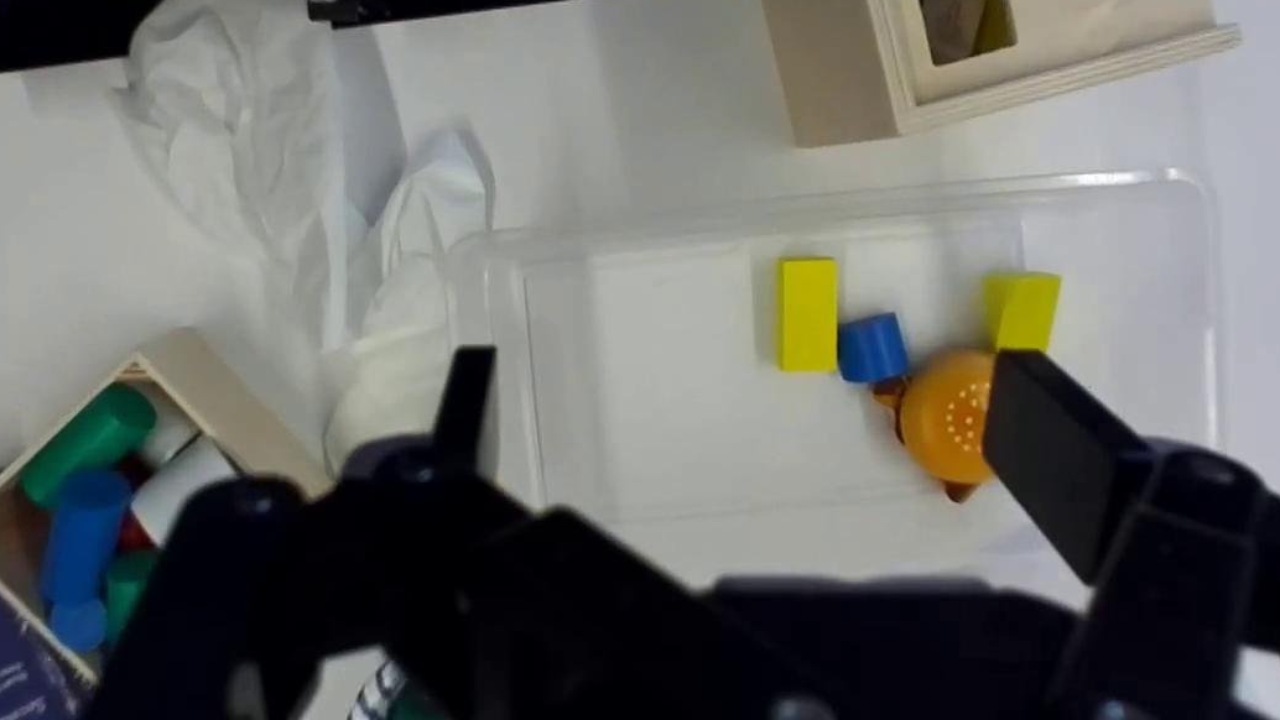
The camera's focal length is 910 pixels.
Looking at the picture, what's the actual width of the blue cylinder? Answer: ~0.034 meters
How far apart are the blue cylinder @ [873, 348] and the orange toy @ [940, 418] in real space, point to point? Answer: ~0.048 meters
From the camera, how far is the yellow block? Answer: ~0.481 meters
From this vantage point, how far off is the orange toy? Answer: ~0.467 meters
